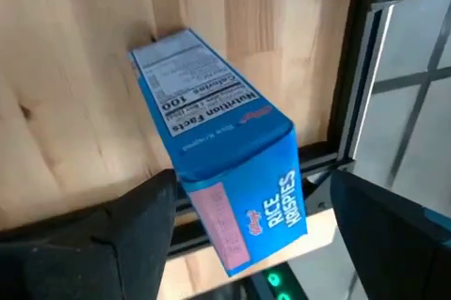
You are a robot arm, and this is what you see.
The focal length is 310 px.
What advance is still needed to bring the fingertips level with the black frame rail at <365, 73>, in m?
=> Approx. 0.15 m.
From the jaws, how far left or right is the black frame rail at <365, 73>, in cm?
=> For the black frame rail at <365, 73>: 10 cm to the right.
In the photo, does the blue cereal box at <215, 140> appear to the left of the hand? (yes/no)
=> Yes
